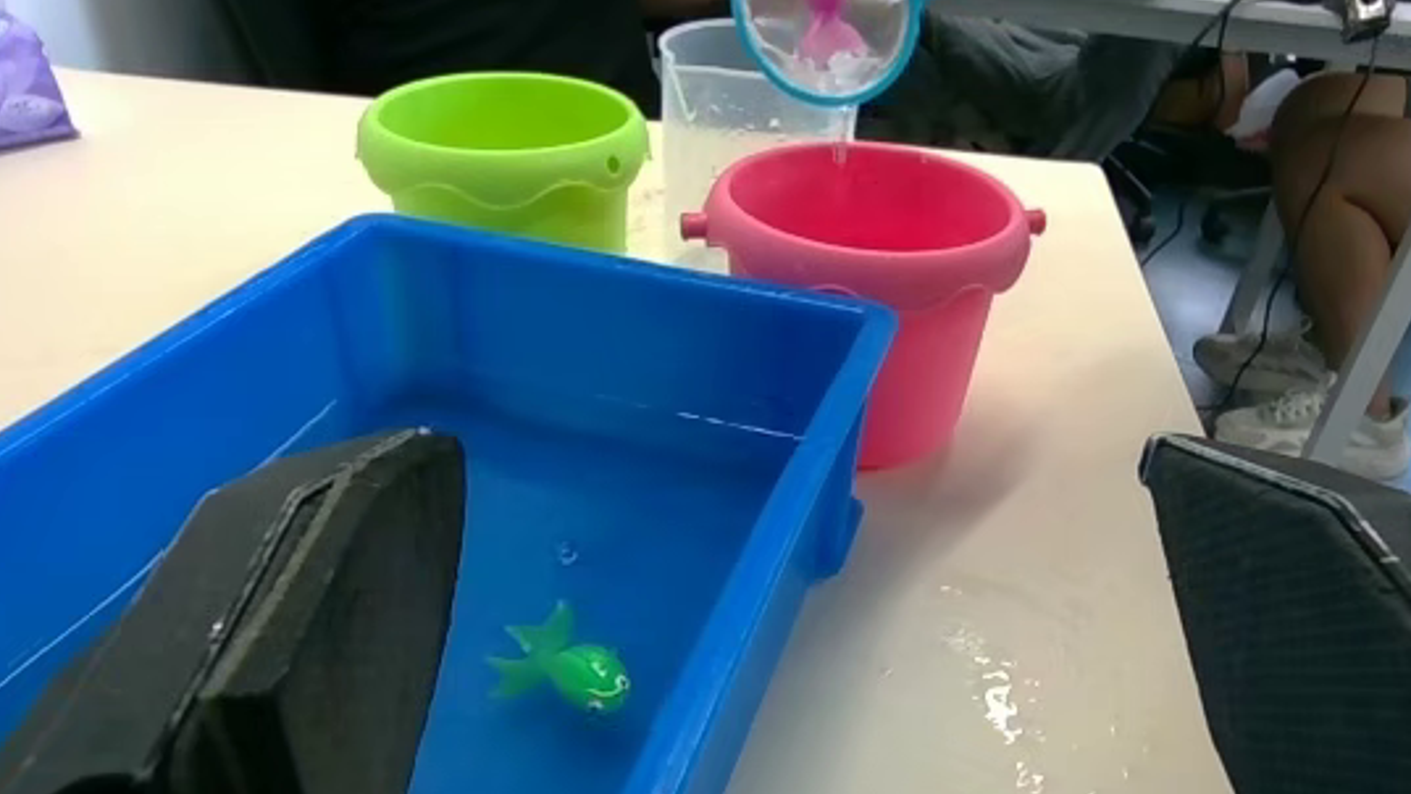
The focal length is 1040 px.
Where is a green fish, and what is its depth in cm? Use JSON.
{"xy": [584, 671], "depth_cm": 26.2}
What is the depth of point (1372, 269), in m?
1.208
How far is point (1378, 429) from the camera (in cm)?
134.5
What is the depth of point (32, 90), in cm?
59.9
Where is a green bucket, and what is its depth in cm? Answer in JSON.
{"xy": [469, 166], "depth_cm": 37.0}
